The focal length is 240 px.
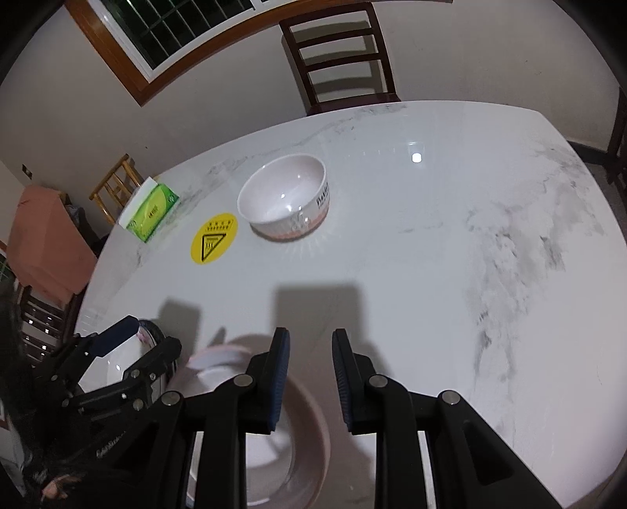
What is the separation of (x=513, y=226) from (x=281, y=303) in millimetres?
290

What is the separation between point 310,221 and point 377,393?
0.706ft

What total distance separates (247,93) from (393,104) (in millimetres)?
798

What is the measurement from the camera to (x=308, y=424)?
128mm

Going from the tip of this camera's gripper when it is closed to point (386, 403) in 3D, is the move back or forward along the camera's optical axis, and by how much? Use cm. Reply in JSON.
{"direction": "back", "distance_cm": 6.8}

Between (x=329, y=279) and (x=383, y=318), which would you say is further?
(x=329, y=279)

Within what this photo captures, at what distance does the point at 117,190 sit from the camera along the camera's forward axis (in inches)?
44.68

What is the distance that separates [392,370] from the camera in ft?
0.633

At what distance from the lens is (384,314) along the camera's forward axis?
0.721 ft

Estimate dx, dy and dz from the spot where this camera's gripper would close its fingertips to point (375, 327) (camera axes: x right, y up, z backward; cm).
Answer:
(6.1, -1.6, -8.8)

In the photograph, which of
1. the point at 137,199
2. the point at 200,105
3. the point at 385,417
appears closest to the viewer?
the point at 385,417

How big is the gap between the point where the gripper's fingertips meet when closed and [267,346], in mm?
132

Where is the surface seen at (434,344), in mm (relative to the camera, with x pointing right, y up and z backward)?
(113, -66, -190)

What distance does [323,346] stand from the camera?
0.226 metres

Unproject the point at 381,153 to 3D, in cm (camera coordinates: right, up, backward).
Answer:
(11.0, 18.2, -32.8)

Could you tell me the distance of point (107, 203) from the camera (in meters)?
1.324

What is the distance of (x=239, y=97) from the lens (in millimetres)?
867

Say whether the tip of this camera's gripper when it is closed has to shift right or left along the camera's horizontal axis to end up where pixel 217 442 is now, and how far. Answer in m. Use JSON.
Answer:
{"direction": "left", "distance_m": 0.025}

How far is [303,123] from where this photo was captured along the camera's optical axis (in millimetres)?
454

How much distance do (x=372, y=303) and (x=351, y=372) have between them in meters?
0.156

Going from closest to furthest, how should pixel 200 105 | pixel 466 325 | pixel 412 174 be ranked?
pixel 466 325 → pixel 412 174 → pixel 200 105

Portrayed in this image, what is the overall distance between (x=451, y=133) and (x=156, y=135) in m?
1.421

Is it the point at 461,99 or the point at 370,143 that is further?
the point at 461,99

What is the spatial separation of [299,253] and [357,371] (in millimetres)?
217

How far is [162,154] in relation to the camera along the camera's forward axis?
44.31 inches

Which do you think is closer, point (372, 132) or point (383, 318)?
point (383, 318)

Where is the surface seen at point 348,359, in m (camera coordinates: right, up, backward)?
(0.015, -0.034, -0.087)
